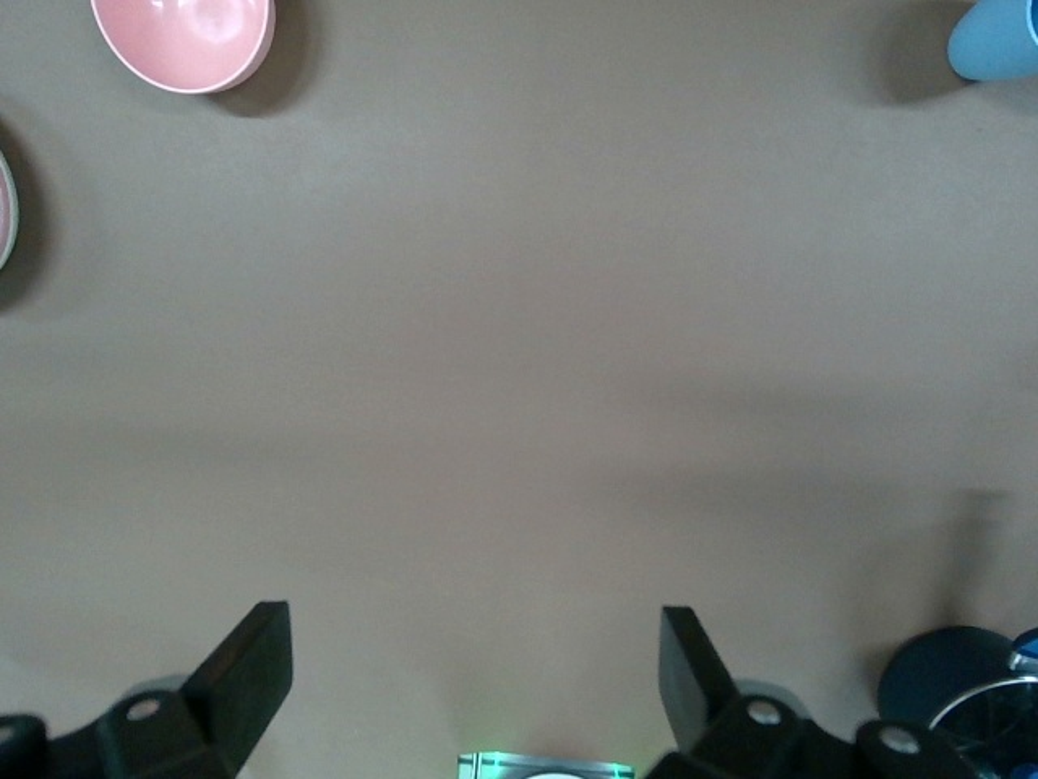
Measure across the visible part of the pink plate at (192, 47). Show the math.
True size ≈ 12.4 cm
Edge pixels: (111, 47), (268, 47)
Size in pixels = 268 - 111 = 157 px
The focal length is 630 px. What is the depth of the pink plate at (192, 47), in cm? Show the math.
Distance from the camera = focal length × true size / size in pixels = 630 × 12.4 / 157 = 49.8 cm
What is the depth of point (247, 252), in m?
0.563
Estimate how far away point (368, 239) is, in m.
0.555
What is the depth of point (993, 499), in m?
0.592
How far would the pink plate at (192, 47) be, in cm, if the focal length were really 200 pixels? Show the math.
Distance from the camera = focal length × true size / size in pixels = 200 × 12.4 / 157 = 15.8 cm
